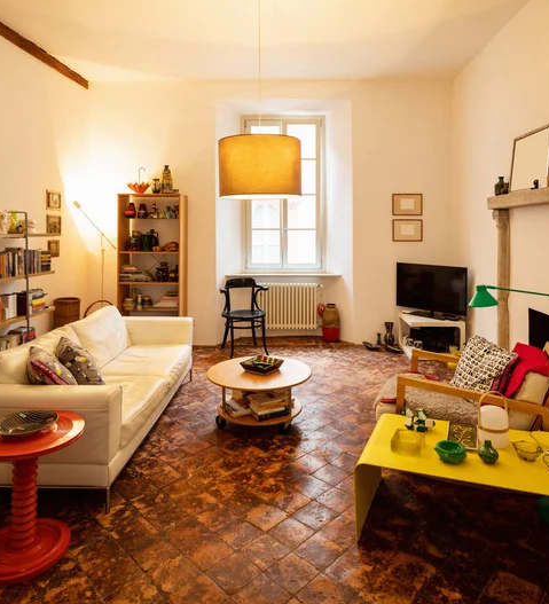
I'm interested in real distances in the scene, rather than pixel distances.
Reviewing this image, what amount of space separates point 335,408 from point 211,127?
3.93 metres

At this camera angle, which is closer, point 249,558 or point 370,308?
point 249,558

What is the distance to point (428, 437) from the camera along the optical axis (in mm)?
2548

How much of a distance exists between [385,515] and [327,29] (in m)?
4.13

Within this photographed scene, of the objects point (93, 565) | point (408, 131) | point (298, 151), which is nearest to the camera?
point (93, 565)

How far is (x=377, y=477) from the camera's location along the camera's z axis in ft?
8.82

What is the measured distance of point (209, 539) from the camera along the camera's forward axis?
2.33m

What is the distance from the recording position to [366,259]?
6.06 m

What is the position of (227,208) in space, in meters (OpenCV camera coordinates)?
(-0.64, -1.29, 6.38)

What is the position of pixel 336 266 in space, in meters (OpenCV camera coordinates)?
(0.87, -0.50, 6.59)

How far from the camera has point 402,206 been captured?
235 inches

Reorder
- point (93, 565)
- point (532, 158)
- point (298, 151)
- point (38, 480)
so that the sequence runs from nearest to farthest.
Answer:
point (93, 565) → point (38, 480) → point (298, 151) → point (532, 158)

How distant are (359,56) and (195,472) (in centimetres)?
450

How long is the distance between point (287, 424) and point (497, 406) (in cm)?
148

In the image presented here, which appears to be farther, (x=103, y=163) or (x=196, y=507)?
(x=103, y=163)

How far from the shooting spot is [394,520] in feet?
8.08

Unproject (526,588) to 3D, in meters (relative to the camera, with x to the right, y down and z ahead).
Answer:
(1.05, 1.19, 2.00)

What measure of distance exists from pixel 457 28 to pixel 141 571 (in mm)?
4934

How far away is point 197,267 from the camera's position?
6.13m

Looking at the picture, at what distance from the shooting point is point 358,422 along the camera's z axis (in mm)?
3736

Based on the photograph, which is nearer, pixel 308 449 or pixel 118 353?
pixel 308 449

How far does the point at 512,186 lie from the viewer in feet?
13.8

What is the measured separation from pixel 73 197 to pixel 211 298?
2.12 m
